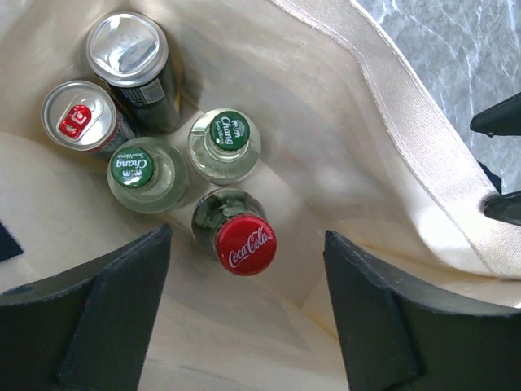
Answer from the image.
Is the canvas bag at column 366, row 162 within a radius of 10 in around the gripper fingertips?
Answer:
yes
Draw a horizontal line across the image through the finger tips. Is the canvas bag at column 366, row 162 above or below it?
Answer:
above
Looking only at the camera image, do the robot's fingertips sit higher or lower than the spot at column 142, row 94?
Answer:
lower
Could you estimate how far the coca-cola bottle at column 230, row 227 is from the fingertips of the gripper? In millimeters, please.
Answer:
approximately 13 mm
